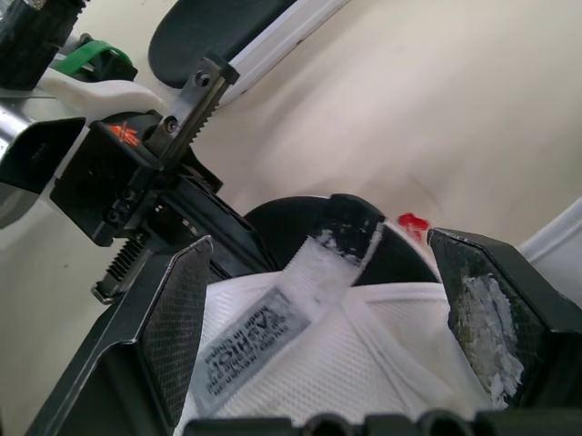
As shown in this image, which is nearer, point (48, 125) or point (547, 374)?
point (547, 374)

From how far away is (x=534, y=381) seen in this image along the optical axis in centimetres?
6.1

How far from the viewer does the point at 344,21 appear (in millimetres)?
190

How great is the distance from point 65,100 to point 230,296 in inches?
3.27

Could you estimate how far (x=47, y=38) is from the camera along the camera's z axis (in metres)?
0.090

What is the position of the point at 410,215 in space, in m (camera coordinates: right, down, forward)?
(0.046, -0.002, 0.138)

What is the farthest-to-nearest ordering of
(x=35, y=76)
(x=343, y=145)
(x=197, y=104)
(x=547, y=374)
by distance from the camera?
(x=343, y=145)
(x=197, y=104)
(x=35, y=76)
(x=547, y=374)

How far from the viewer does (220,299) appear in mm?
117

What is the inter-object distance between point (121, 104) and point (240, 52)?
0.081m

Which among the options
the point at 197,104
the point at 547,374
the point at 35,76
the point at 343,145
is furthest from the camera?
the point at 343,145

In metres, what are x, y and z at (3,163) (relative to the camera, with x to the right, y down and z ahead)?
(-0.072, -0.014, 0.087)

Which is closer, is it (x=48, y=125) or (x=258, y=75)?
(x=48, y=125)

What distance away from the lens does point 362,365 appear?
0.100 metres

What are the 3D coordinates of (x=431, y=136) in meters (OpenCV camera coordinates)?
(0.058, -0.035, 0.147)

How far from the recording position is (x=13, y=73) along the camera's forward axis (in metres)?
0.089

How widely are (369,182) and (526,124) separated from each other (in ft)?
0.203

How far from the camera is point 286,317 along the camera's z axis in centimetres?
10.9

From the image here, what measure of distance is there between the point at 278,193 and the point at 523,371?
0.126 meters

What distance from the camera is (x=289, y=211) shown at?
15.6 cm

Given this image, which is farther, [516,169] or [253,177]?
[253,177]

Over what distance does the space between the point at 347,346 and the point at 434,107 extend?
108 millimetres

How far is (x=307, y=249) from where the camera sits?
0.128 metres

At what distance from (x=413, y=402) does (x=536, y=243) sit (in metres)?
0.052
